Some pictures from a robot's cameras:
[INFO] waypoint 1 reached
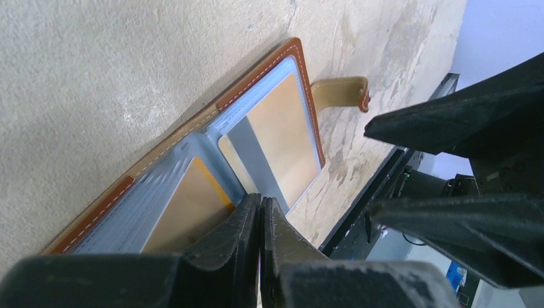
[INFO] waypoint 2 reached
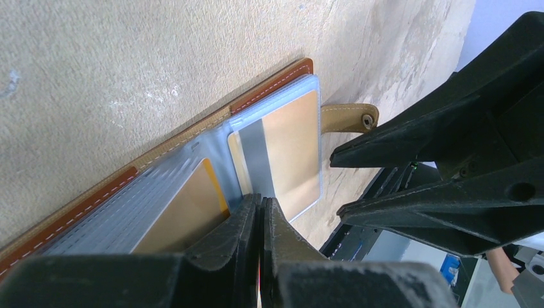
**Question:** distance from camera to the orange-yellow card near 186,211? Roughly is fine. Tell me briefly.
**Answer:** Roughly 102 millimeters.

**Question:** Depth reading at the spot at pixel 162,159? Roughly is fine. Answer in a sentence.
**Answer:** Its depth is about 102 millimeters.

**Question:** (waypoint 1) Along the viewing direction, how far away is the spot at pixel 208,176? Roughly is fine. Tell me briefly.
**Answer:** Around 116 millimeters.

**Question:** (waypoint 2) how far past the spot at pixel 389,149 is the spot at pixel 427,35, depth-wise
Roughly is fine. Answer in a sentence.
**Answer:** My estimate is 140 millimeters.

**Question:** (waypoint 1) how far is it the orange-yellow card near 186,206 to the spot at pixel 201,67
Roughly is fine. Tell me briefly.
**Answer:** roughly 57 millimeters

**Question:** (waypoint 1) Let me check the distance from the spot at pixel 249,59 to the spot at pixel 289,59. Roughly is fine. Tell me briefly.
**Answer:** Estimated: 20 millimeters.

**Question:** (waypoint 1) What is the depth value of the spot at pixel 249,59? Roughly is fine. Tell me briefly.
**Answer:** Approximately 132 millimeters.

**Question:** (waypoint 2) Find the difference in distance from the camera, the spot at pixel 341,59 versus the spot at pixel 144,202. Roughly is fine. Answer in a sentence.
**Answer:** The spot at pixel 341,59 is 89 millimeters farther back.

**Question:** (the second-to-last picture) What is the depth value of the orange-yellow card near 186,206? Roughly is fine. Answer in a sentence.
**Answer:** The orange-yellow card near 186,206 sits about 111 millimeters away.

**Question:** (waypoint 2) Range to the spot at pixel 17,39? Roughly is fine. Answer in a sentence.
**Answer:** The camera is 64 millimeters from the spot at pixel 17,39.

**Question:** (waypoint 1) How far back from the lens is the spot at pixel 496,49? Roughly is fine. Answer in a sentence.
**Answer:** The spot at pixel 496,49 sits about 486 millimeters away.

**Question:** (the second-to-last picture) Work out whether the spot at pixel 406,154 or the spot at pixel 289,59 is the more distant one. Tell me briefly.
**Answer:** Looks like the spot at pixel 406,154.

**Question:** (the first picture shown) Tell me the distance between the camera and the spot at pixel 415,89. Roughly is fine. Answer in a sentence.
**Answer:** The depth is 377 millimeters.

